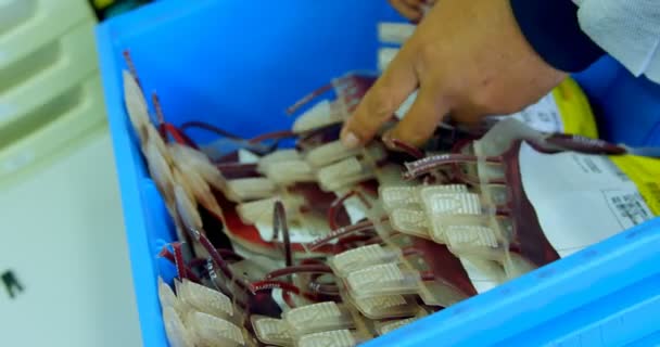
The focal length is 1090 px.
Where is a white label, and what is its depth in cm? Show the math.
Location: (580, 197)
Edge pixels: (520, 171), (641, 222)
Apparent span = sqrt((641 - 520)^2 + (222 - 171)^2) = 131 px
Physical span: about 9.0 cm
Distance = focal length * physical span / apparent span = 1090 * 9.0 / 131 = 74.9 cm
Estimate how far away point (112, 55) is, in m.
0.88
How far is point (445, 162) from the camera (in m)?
0.77
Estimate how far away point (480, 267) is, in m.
0.72
